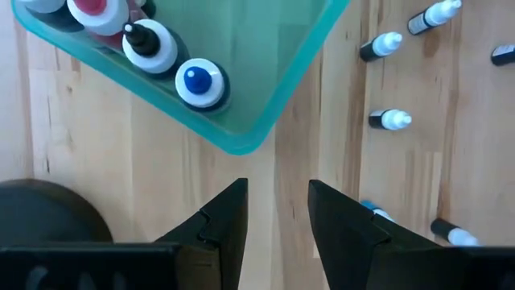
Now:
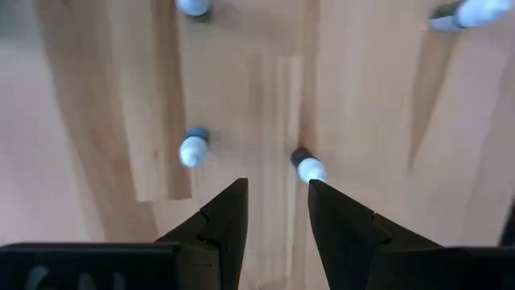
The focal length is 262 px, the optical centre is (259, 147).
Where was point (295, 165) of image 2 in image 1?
[437, 233]
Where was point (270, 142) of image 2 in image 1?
[416, 213]
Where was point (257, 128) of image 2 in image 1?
[407, 203]
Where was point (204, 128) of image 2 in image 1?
[371, 200]
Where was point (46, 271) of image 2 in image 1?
on the gripper
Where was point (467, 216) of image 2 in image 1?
out of view
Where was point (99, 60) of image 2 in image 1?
[307, 151]
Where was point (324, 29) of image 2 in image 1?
[458, 133]
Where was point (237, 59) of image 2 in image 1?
[398, 153]
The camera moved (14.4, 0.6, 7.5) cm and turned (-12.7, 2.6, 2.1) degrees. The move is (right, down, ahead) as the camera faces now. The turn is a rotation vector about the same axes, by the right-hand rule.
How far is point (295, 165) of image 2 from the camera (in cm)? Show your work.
In image 1: (437, 233)
Lens distortion: small
Without the rotation = (437, 233) rotated by (12.7, -2.6, -2.1) degrees = (415, 165)
Parallax in x = 415 - 295 = 120 px
Pixels from centre = 415 - 259 = 156 px
Depth = (focal length * move right - pixels from centre * move ahead) / parallax = (262 * 14.4 - 156 * 7.5) / 120 = (3772.8 - 1170) / 120 = 2602.8 / 120 = 21.7 cm
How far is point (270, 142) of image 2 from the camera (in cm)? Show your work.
In image 1: (416, 213)
Lens distortion: small
Without the rotation = (416, 213) rotated by (12.7, -2.6, -2.1) degrees = (397, 147)
Parallax in x = 397 - 270 = 127 px
Pixels from centre = 397 - 259 = 138 px
Depth = (focal length * move right - pixels from centre * move ahead) / parallax = (262 * 14.4 - 138 * 7.5) / 127 = (3772.8 - 1035) / 127 = 2737.8 / 127 = 21.6 cm
